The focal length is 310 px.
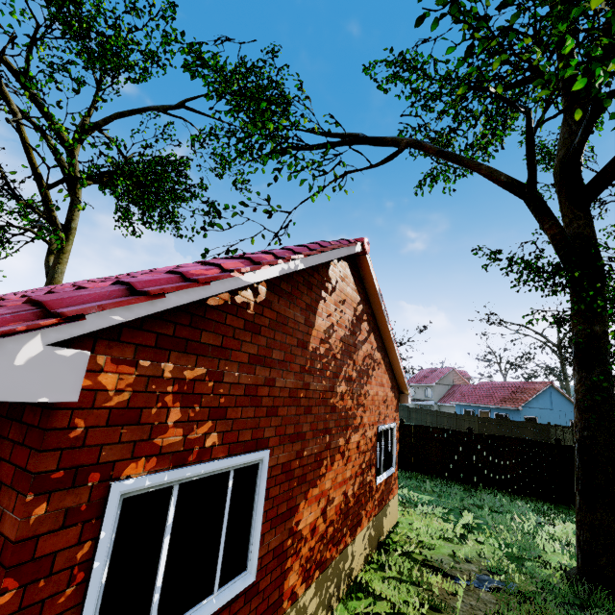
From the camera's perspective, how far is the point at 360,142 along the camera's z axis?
10805 millimetres

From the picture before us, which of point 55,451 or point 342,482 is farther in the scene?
point 342,482

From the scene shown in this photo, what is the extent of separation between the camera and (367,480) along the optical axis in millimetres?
7258

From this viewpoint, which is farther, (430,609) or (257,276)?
(430,609)

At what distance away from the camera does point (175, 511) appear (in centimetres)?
276

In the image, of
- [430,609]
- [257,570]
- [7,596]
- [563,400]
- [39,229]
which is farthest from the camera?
[563,400]

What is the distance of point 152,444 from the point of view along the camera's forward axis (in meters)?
2.57

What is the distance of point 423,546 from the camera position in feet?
25.7

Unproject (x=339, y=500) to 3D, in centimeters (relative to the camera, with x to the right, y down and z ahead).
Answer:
(61, 365, 582)

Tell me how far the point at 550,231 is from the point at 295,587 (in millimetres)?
10218

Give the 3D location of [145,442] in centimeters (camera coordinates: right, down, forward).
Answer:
(-133, 111, 252)

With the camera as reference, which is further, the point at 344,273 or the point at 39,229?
the point at 39,229

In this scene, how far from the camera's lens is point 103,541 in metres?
2.18

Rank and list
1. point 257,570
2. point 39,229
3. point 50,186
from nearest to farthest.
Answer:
point 257,570 < point 50,186 < point 39,229

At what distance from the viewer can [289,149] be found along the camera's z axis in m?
7.94

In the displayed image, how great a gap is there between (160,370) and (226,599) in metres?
2.56

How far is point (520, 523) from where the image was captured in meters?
9.63

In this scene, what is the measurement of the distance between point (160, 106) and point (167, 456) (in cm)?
2942

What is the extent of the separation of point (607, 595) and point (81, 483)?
9908mm

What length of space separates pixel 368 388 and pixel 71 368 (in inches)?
264

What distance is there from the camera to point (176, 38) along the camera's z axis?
11.1 m

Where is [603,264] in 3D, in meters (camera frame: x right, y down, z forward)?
(7.96, -1.15, 8.26)

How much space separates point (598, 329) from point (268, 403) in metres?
8.79
